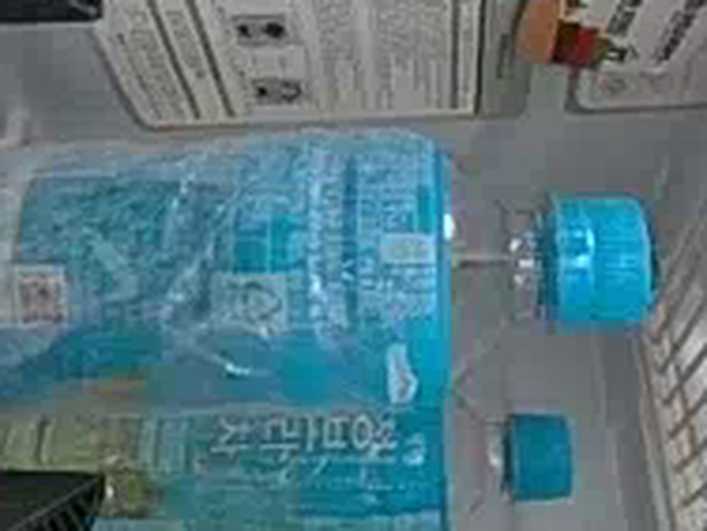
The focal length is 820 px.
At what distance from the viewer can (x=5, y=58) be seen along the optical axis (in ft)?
1.005

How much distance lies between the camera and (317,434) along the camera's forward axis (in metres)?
0.272

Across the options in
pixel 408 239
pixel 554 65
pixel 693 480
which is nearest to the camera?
pixel 408 239

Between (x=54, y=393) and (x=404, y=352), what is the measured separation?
74 millimetres

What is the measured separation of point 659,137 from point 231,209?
0.238 m

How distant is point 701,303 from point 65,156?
0.281m

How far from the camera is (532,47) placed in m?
0.293

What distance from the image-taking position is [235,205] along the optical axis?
0.552ft

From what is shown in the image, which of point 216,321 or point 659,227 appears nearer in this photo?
point 216,321

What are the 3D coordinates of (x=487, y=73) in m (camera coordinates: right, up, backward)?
(0.052, 0.074, -0.312)

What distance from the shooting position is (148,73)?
31.8 cm

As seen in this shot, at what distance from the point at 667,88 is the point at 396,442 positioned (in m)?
0.172

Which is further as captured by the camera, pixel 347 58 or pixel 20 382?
pixel 347 58

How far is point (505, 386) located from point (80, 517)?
1.048ft

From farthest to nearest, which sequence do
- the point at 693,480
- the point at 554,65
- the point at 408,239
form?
1. the point at 693,480
2. the point at 554,65
3. the point at 408,239

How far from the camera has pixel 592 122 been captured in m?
0.336

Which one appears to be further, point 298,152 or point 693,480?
point 693,480

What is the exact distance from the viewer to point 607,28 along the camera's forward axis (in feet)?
0.921

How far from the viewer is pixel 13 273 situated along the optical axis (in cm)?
16.7

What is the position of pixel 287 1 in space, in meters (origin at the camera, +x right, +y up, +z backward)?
(-0.022, 0.092, -0.282)

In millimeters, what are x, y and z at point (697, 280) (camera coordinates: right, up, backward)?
(156, -7, -363)

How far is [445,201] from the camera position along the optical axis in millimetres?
166

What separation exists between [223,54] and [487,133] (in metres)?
0.115
